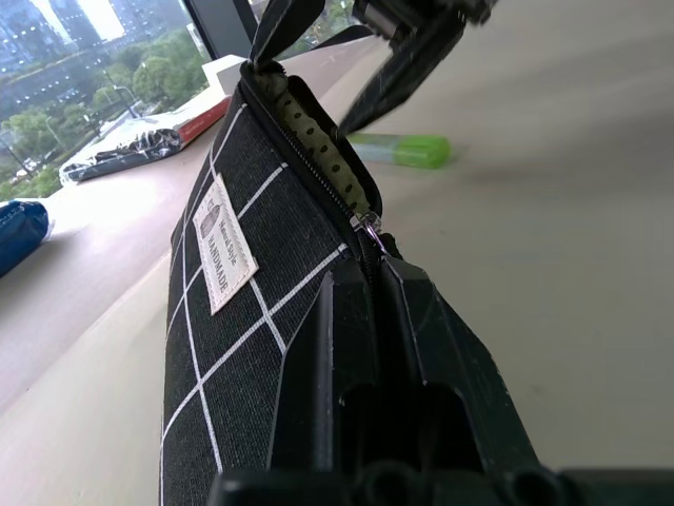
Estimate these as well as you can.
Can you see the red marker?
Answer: no
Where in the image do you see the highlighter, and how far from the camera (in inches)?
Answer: 399,151, 11.5 inches
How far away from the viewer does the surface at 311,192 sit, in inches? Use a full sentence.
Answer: The surface at 311,192 lies at roughly 5.1 inches from the camera.
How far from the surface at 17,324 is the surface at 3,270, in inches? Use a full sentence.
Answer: The segment joining the surface at 3,270 and the surface at 17,324 has a length of 5.0 inches.
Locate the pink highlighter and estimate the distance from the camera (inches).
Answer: I can't tell, because I don't see any pink highlighter.
